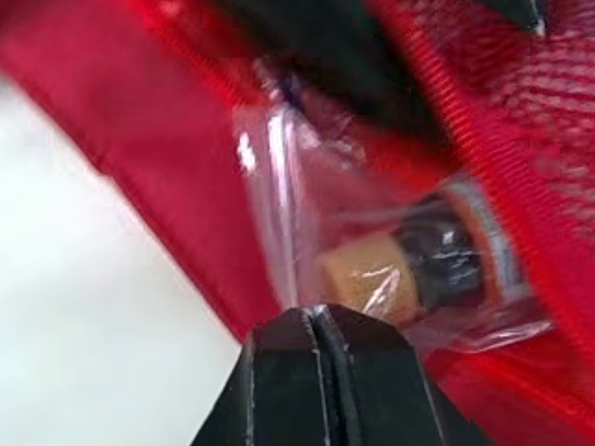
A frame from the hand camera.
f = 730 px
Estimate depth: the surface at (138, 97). Roughly 20.0 cm from the viewpoint.
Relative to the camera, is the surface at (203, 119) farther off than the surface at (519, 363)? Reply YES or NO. YES
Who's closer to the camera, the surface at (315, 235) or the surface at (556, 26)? The surface at (315, 235) is in front.
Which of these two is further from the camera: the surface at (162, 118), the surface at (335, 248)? My answer is the surface at (162, 118).
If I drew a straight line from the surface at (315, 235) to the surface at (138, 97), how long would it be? approx 8.2 cm
